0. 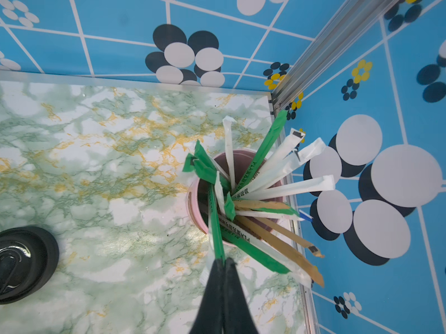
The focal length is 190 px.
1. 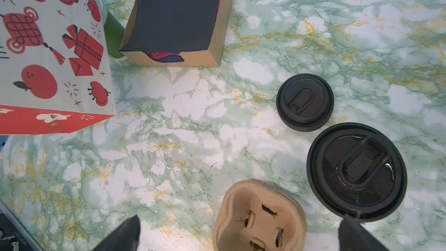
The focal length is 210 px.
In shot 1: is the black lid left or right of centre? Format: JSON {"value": "right"}
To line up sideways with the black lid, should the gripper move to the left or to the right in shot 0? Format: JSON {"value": "left"}
